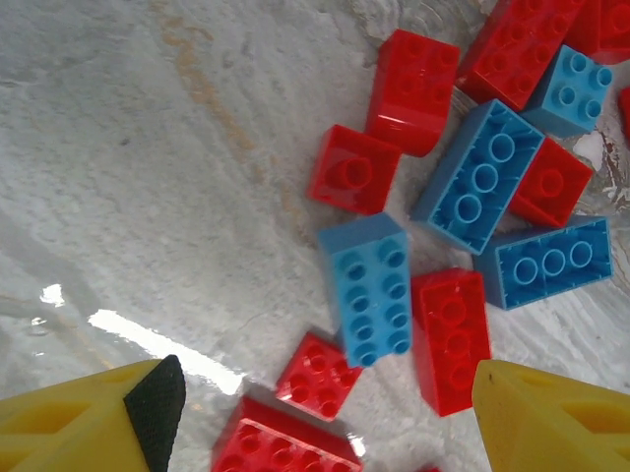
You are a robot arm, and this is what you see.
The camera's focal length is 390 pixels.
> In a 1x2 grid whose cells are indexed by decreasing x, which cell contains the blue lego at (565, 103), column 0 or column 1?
column 0
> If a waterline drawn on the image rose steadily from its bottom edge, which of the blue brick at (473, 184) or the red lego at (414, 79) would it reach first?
the blue brick
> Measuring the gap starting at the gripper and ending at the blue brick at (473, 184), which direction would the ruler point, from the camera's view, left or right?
right
